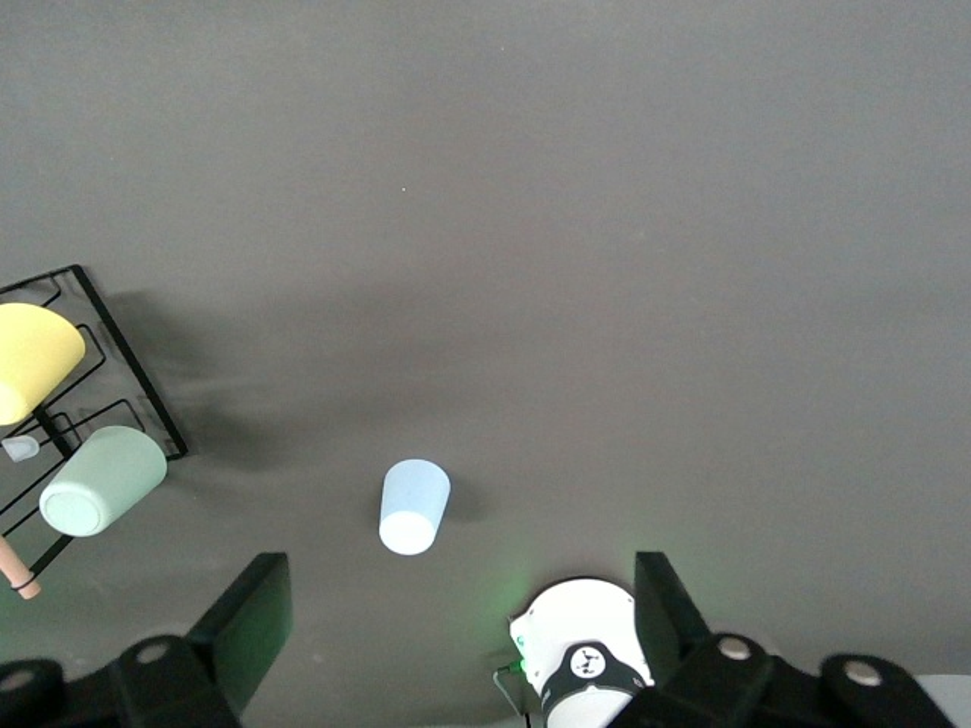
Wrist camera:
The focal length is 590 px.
[request] Need to know how long the blue cup @ column 413, row 508 is before moving on. Use centimetres. Tell me briefly.
[reply] About 10.5 centimeters, I think.
[request] What does the green cup @ column 103, row 481 measure across? Use centimetres. Answer in a sentence.
[reply] My estimate is 6.9 centimeters.
[request] Before the grasp: does the blue cup @ column 413, row 508 fit within a 3 centimeters grip aperture? Reply YES or NO.
[reply] NO
[request] Which of the two, the yellow cup @ column 31, row 363 or the blue cup @ column 413, row 508, is further from the camera? Answer in a sentence.
[reply] I'd go with the blue cup.
[request] How much distance separates the camera from the green cup @ column 103, row 481? Use centimetres. Tell me briefly.
[reply] Close to 50.4 centimeters.
[request] Length of the straight line joining the green cup @ column 103, row 481 and the yellow cup @ column 31, row 363? Use centimetres. Tell me briefly.
[reply] About 11.4 centimeters.
